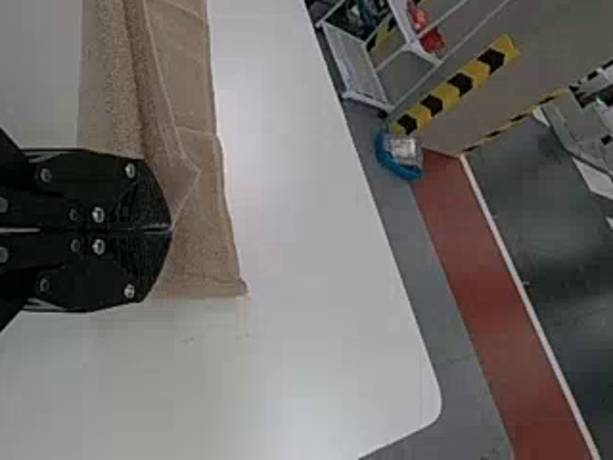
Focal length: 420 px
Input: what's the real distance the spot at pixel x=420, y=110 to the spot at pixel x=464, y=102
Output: 0.25 metres
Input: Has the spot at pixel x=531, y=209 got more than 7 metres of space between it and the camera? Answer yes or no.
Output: No
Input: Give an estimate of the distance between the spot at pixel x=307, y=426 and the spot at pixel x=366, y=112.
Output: 2.32 metres
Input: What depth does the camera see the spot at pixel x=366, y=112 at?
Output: 2.49 metres
